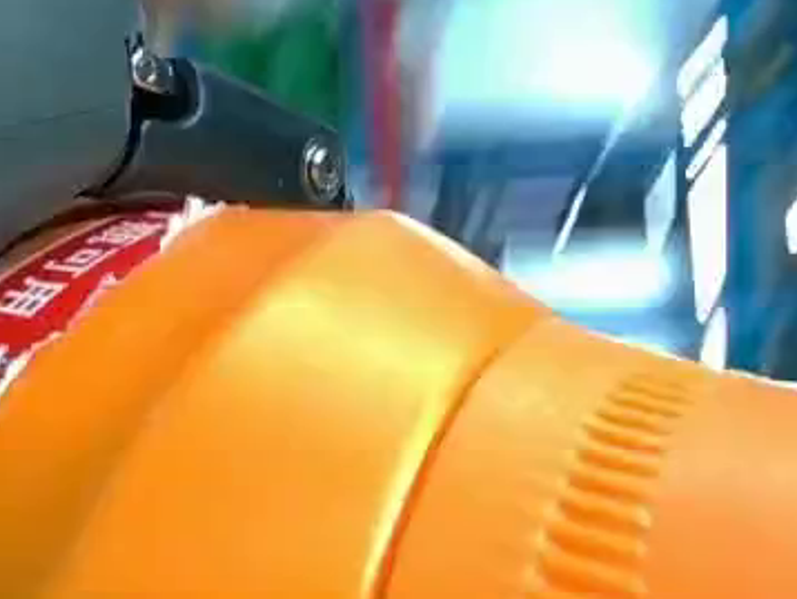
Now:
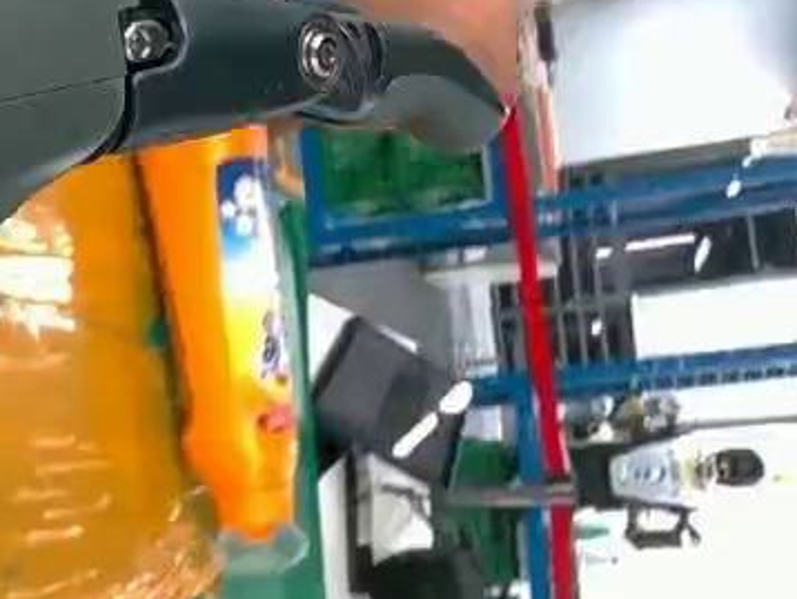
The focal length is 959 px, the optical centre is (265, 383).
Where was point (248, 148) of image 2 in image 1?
hidden
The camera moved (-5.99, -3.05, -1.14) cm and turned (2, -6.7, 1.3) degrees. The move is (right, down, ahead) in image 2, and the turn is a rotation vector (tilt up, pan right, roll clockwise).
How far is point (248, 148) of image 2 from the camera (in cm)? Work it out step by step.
In image 1: hidden, so can't triangulate
Depth ≈ 58.3 cm
